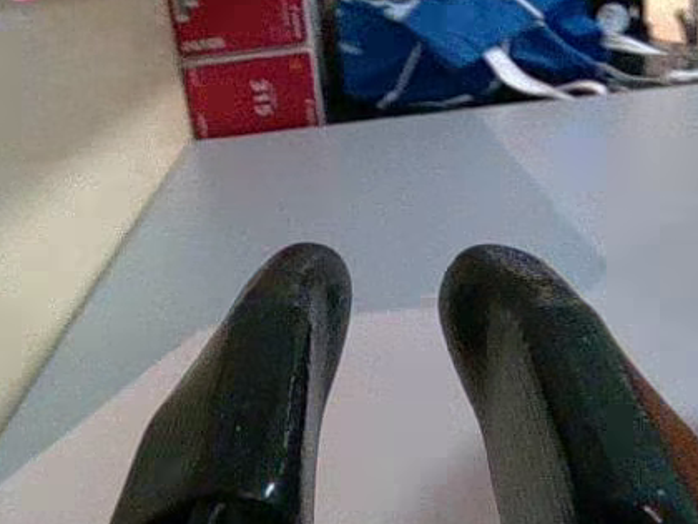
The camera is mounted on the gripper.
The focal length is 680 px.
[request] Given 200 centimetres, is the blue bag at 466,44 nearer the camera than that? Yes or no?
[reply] yes
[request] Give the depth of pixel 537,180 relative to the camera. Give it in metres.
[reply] 0.559 metres
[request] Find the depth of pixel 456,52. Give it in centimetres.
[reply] 85.3 centimetres
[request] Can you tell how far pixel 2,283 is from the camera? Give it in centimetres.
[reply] 35.9 centimetres
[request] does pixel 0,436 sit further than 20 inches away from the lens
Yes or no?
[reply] no
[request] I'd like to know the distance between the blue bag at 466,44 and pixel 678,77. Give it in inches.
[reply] 11.3 inches
